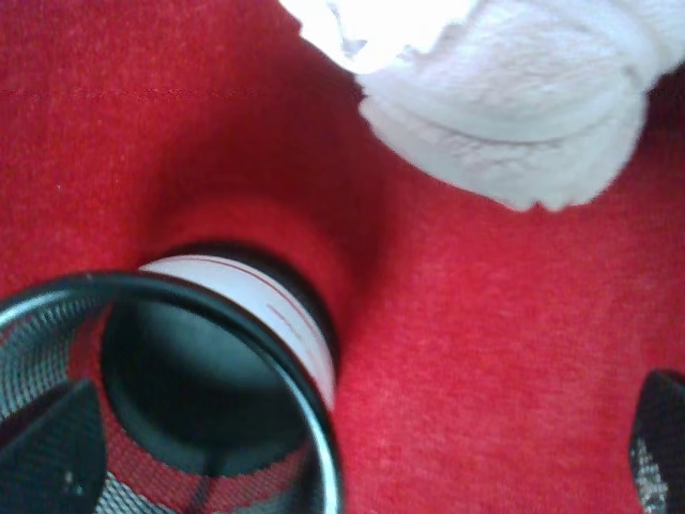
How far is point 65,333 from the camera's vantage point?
18.9cm

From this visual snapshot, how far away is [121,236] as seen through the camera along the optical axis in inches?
8.89

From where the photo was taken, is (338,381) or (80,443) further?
(338,381)

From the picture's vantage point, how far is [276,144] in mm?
219

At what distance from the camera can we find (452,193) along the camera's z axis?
219 mm

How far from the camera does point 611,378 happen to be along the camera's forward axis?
0.22 meters

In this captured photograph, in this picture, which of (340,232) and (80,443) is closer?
(80,443)

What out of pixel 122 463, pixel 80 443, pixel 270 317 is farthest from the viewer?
pixel 122 463

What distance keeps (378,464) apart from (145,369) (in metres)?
0.09

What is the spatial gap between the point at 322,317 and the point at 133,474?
0.08m

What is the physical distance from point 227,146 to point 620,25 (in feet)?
0.41

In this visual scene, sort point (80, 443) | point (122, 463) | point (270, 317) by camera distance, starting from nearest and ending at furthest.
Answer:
point (80, 443) < point (270, 317) < point (122, 463)

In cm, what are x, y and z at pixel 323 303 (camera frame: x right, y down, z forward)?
(-0.6, 1.7, 22.6)

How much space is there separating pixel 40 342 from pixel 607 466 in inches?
7.36

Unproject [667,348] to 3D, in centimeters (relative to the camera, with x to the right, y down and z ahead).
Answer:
(11.0, 3.2, 22.1)

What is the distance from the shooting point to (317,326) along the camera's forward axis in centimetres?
21.0

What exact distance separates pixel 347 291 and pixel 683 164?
11.7cm

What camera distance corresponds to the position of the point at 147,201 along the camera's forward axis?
0.22 m

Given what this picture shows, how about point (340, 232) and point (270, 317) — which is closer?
point (270, 317)

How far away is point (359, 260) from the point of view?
224mm

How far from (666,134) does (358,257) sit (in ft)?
0.35

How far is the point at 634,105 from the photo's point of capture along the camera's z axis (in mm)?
163

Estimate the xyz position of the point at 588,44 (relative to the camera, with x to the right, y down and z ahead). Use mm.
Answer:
(56, -47, 148)
